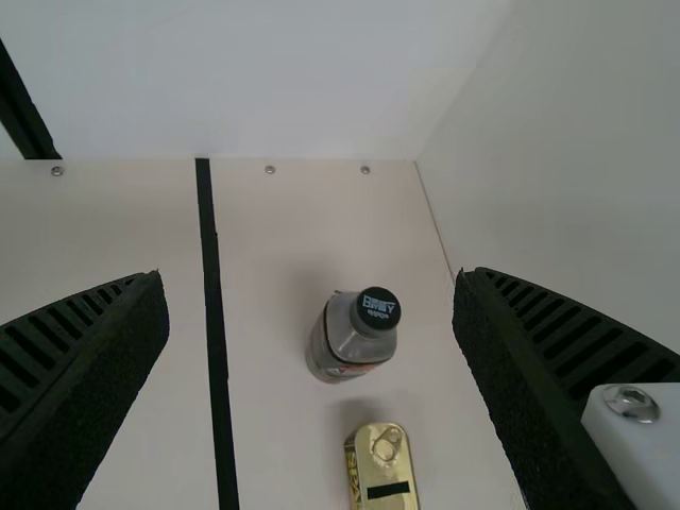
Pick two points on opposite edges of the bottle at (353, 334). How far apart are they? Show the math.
Physical span ≈ 7.8 cm
Edges: (347, 292), (360, 374)
Span in the image = √((360 − 347)² + (374 − 292)²) = 83 px
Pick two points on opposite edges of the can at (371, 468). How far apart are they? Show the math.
Physical span ≈ 6.2 cm
Edges: (347, 471), (411, 464)
Span in the image = √((411 − 347)² + (471 − 464)²) = 64 px
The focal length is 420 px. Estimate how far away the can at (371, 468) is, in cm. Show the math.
Depth = focal length × physical span / span in the image = 420 × 6.2 / 64 = 40.7 cm
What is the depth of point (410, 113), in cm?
56.0
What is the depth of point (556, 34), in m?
0.387
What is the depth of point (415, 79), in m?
0.508
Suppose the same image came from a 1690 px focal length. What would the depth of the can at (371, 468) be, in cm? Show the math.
Depth = focal length × physical span / span in the image = 1690 × 6.2 / 64 = 163.7 cm
